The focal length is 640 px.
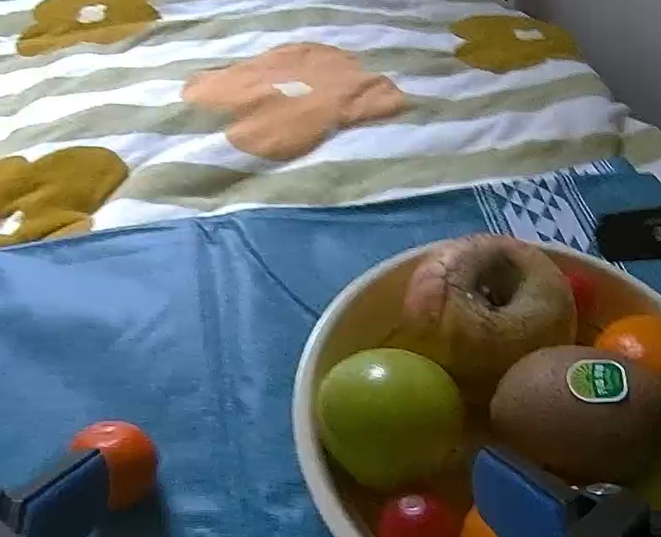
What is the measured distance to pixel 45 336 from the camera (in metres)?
0.31

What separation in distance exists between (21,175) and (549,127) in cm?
66.3

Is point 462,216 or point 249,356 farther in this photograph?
point 462,216

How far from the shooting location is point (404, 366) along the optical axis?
0.23 m

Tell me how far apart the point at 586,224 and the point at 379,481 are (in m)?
0.24

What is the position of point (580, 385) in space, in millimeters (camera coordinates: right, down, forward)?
(85, 38, 203)

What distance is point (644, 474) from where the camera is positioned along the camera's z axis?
0.656ft

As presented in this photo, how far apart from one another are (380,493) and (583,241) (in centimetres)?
22.3

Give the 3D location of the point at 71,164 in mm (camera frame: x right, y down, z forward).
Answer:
(-309, -128, 720)

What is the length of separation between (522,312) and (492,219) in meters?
0.15

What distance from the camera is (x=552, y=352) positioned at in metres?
0.22

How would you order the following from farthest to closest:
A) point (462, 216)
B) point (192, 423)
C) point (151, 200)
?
point (151, 200) → point (462, 216) → point (192, 423)

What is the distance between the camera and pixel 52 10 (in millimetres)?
1052

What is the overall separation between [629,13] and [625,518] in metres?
1.17

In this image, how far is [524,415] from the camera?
0.21 m

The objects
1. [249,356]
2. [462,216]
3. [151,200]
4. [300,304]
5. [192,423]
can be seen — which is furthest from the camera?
[151,200]

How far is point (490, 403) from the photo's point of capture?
24.5cm

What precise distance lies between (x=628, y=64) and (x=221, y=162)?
2.608 ft

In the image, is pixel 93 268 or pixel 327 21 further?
pixel 327 21

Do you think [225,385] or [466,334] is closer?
[466,334]

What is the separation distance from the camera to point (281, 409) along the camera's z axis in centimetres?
28.2

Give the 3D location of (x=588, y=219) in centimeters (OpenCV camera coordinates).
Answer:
(16.3, -3.2, 38.3)

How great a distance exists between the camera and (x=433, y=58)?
94.2cm
